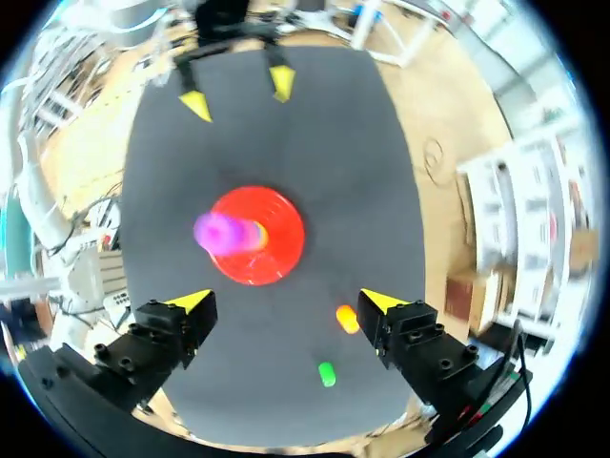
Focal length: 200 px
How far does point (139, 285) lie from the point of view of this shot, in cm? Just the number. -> 34
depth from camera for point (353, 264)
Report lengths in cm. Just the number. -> 36
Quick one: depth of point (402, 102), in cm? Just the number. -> 117
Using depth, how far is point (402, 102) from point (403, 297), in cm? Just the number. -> 147
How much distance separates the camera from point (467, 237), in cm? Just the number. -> 116
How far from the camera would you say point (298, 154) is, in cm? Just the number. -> 37
